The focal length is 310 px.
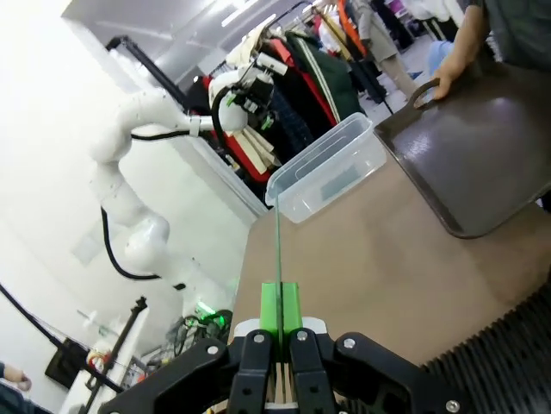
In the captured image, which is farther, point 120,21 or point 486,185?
point 120,21

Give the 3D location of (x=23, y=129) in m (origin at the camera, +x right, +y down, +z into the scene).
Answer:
(-1.970, -0.658, 1.785)

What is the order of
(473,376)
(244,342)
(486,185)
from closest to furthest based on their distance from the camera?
1. (244,342)
2. (473,376)
3. (486,185)

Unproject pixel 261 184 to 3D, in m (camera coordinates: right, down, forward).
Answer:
(-0.124, -0.248, 2.545)

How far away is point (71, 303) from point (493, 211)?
3182mm

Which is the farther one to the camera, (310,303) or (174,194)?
(174,194)

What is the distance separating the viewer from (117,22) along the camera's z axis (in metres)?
2.166

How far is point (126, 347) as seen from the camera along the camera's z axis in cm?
108.2

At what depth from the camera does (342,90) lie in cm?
168.8

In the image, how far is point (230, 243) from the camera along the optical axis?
213.6cm

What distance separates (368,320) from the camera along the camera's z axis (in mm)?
405

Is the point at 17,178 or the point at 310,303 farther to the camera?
the point at 17,178

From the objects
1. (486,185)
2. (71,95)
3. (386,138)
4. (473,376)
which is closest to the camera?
(473,376)

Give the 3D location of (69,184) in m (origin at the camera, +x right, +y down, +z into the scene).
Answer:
(-1.555, -0.227, 1.971)

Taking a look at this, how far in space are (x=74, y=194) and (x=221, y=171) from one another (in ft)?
3.812

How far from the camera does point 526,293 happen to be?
254 mm

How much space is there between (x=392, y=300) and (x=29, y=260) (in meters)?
3.126

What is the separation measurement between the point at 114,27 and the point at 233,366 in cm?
310.4

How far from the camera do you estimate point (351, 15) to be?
2.680 meters

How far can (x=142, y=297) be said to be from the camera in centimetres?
136.0

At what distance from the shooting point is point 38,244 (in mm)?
2233

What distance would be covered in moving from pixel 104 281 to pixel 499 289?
8.920 ft
